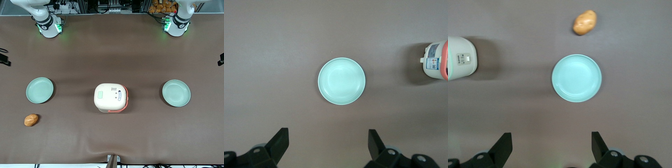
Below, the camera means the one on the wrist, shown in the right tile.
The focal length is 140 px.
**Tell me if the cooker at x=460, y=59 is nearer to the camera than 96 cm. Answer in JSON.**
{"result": true}

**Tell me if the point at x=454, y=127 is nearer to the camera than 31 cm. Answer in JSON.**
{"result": false}

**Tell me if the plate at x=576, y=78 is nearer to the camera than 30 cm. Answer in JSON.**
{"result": false}

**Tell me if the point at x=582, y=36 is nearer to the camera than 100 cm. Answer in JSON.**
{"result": true}

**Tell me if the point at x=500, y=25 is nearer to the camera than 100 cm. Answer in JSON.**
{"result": true}

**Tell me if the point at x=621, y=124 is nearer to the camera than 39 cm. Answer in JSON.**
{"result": false}

